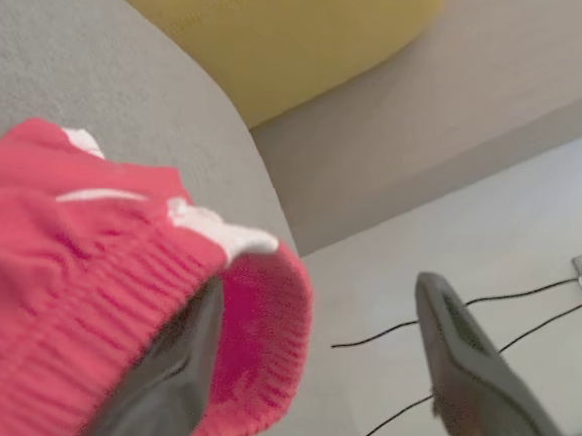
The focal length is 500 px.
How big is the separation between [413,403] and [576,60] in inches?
24.40

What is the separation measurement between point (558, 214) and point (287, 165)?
1.611 ft

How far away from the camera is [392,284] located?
0.92 metres

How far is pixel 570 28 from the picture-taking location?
2.213 feet

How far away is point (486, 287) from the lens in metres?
0.88

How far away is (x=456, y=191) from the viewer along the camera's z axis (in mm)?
909

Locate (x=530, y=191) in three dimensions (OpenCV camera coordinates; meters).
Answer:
(0.433, -0.048, 0.875)

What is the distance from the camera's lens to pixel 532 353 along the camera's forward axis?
0.85 m

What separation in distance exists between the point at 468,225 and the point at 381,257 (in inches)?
6.69

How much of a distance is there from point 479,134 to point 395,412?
20.42 inches

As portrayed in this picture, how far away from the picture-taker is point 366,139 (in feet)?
2.52

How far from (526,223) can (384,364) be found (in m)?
0.37

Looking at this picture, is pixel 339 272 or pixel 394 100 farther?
pixel 339 272

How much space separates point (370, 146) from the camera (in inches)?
30.05

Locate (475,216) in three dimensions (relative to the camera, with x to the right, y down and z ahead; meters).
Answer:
(0.338, -0.002, 0.894)

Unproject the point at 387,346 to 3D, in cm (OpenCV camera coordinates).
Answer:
(18.1, 24.1, 90.7)

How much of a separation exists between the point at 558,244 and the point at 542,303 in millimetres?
111

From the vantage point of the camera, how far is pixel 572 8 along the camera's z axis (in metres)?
0.68

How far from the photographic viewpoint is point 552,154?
34.50 inches
